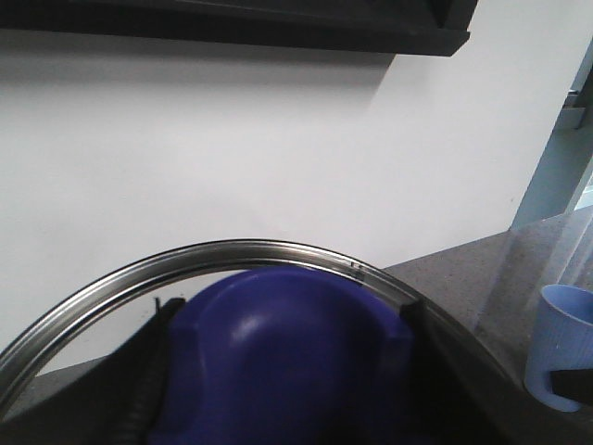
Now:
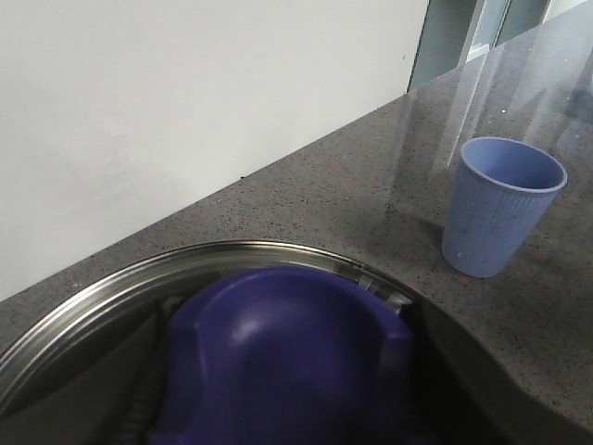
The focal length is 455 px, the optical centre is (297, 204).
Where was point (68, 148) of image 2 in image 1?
[249, 235]
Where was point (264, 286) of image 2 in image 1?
moved
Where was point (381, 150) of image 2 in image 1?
[479, 278]
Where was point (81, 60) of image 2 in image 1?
[276, 180]
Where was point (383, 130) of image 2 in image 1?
[483, 259]
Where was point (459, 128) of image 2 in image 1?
[559, 273]
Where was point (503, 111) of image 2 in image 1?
out of view
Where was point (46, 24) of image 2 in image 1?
[264, 157]
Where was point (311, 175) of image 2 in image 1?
[414, 287]
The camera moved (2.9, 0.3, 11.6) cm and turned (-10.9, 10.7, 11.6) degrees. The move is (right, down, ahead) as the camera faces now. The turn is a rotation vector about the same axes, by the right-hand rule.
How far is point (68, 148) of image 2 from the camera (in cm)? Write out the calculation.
Same point in image 1: (249, 235)
Lens distortion: small
Without the rotation = (249, 235) rotated by (10.9, -10.7, -11.6) degrees = (159, 166)
Disparity in x = 159 - 68 = 91 px
Pixels from centre = 159 - 297 = -138 px
Depth = (focal length × move right - pixels from centre × move ahead) / disparity = (455 × 2.9 - (-138) × 11.6) / 91 = (1319.5 - (-1600.8)) / 91 = 2920.3 / 91 = 32.1 cm
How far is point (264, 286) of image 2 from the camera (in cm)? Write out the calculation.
Same point in image 1: it moved, so can't triangulate
Estimated depth ≈ 12.3 cm
